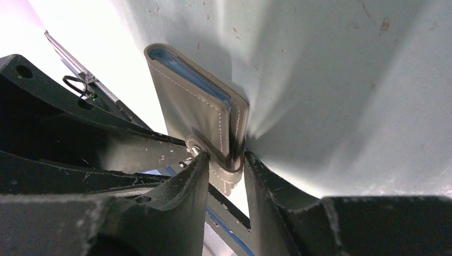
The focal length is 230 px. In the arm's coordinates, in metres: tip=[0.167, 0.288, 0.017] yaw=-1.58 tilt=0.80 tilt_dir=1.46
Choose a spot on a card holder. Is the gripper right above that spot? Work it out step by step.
Card holder: at (204, 109)
Going straight down, the gripper lands at: (227, 155)
Gap right in the image ≈ -0.009 m
Gap up in the image ≈ 0.037 m
Image right, in the arm's axes = (cos(yaw), sin(yaw)) = (cos(-1.58), sin(-1.58)) = (-0.009, -1.000)
Image up, in the arm's axes = (-sin(yaw), cos(yaw)) = (1.000, -0.009)
Move = gap right × image right + gap up × image up = -0.009 × (-0.009, -1.000) + 0.037 × (1.000, -0.009) = (0.037, 0.009) m
Target = tip + move = (0.167, 0.288) + (0.037, 0.009) = (0.204, 0.297) m
Distance to move = √(0.037² + 0.009²) = 0.038 m
Lined up (within 0.02 m)? 0.038 ≥ 0.02, so no
